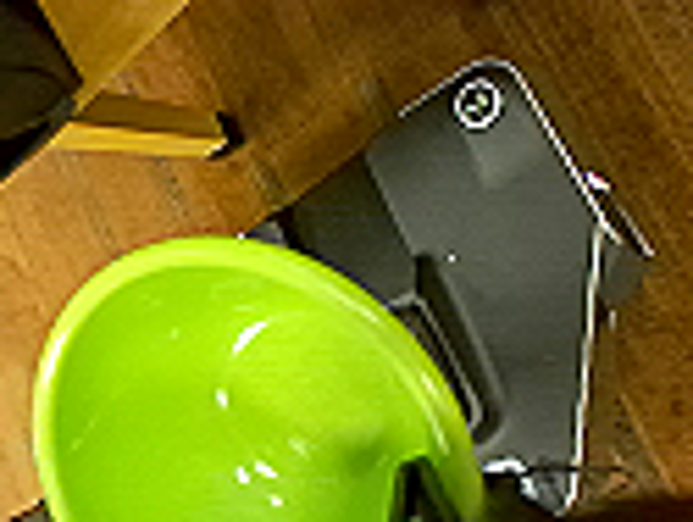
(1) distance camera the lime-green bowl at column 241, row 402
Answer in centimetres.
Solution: ~17.3 cm
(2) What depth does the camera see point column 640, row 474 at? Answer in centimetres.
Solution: ~81.4 cm
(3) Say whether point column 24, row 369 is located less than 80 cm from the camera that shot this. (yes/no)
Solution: No
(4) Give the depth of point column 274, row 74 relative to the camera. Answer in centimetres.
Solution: ~110.1 cm
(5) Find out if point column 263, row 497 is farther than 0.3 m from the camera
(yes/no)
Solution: No
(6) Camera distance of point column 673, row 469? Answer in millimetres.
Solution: ~793 mm
